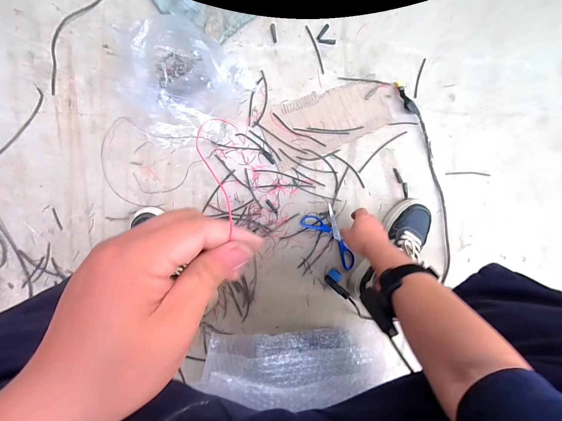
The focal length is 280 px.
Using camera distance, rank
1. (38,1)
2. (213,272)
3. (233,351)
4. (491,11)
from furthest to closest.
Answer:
(491,11)
(38,1)
(233,351)
(213,272)

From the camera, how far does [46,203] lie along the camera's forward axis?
0.62 metres

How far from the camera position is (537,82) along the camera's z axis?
0.70 meters

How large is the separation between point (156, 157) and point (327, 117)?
1.337ft

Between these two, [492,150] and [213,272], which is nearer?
[213,272]

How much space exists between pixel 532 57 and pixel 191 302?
974 mm

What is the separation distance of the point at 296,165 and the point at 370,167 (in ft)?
0.59

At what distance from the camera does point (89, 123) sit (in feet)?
2.02

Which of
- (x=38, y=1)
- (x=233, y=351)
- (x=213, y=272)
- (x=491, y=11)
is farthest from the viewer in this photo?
(x=491, y=11)

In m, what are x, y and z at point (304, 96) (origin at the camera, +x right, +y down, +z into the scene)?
(0.055, -0.269, 0.650)

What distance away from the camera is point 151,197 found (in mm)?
635

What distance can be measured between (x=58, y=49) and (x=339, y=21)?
627 mm

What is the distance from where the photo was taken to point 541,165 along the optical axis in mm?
707

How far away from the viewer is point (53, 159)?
0.62m

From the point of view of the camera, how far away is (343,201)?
666 mm

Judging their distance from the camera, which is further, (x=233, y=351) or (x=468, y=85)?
(x=468, y=85)

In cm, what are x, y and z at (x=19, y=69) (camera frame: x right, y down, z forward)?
(-55.8, -30.3, 59.0)

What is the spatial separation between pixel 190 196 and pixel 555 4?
1.01 meters

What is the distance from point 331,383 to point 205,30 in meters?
0.73

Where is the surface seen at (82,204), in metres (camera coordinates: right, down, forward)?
(-0.446, -0.013, 0.620)

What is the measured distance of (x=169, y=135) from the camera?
621 mm

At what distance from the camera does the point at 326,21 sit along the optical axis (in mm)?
634
